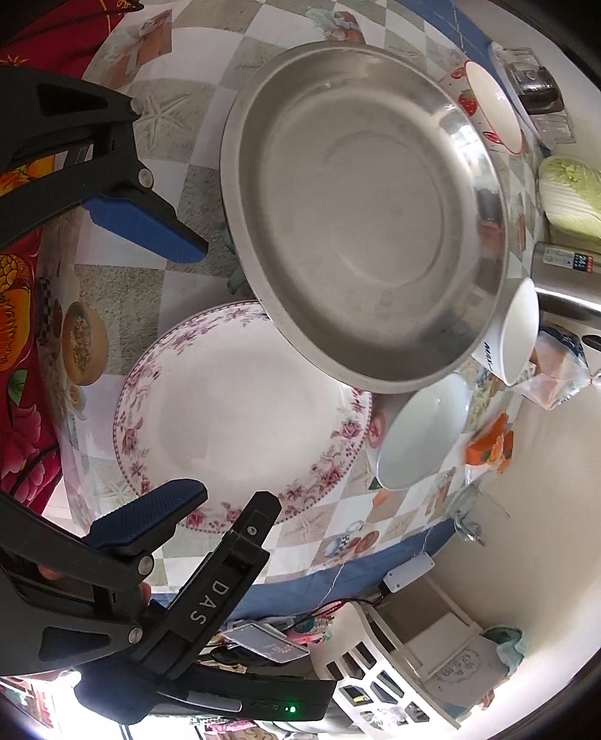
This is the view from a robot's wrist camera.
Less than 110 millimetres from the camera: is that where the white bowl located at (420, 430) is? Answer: No
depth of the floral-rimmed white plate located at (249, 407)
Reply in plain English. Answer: The floral-rimmed white plate located at (249, 407) sits 195 millimetres from the camera.
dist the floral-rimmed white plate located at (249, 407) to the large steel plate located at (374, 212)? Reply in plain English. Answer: Taking depth into account, the floral-rimmed white plate located at (249, 407) and the large steel plate located at (374, 212) are 155 millimetres apart.
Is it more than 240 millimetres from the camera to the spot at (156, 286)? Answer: No
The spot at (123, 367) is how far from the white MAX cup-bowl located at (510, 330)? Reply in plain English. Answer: The segment joining the white MAX cup-bowl located at (510, 330) and the spot at (123, 367) has a length of 395 millimetres.
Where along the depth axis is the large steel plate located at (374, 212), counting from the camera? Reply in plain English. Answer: The camera sees the large steel plate located at (374, 212) at a depth of 154 millimetres.
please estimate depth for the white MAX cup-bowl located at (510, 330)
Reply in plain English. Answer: From the lens, the white MAX cup-bowl located at (510, 330) is about 263 millimetres away.
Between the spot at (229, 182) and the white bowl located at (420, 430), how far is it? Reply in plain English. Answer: The real-world distance between the white bowl located at (420, 430) and the spot at (229, 182) is approximately 256 millimetres.
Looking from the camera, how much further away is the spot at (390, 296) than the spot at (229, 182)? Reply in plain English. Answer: The spot at (390, 296) is farther from the camera than the spot at (229, 182) by 86 millimetres.
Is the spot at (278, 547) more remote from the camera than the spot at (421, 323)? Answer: Yes
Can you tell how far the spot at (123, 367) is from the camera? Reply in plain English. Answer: The distance from the camera to the spot at (123, 367) is 155 millimetres.
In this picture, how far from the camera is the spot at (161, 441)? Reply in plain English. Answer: The distance from the camera to the spot at (161, 441) is 178 millimetres.
